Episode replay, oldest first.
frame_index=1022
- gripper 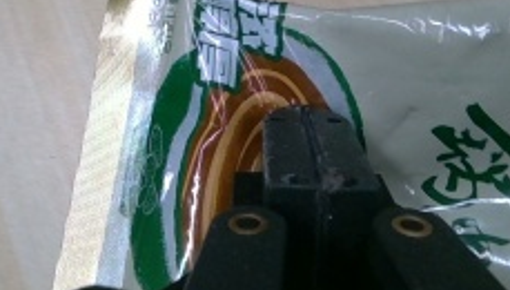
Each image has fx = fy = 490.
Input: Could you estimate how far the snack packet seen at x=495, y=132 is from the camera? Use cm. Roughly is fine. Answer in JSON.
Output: {"result_cm": 9}
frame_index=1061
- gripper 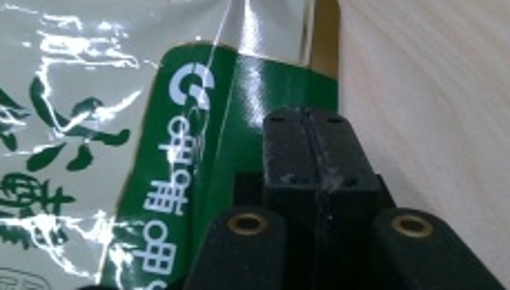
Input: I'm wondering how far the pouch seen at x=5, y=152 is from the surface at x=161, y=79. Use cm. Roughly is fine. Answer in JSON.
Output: {"result_cm": 4}
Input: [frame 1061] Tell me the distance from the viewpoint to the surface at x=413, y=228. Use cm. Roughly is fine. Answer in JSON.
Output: {"result_cm": 7}
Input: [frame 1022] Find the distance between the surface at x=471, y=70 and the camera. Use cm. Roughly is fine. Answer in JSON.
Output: {"result_cm": 10}
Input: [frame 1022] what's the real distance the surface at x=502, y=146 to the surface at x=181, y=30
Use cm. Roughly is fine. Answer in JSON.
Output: {"result_cm": 7}
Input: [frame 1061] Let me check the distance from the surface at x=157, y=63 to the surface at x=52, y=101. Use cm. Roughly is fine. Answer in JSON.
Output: {"result_cm": 3}
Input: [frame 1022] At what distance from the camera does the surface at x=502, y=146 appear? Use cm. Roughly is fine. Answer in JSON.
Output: {"result_cm": 9}
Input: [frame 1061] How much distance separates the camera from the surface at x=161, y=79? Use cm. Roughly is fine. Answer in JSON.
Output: {"result_cm": 11}
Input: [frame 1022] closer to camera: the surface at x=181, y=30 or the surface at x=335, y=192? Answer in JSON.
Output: {"result": "surface at x=335, y=192"}
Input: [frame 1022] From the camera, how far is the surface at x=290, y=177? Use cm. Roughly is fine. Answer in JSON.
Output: {"result_cm": 8}
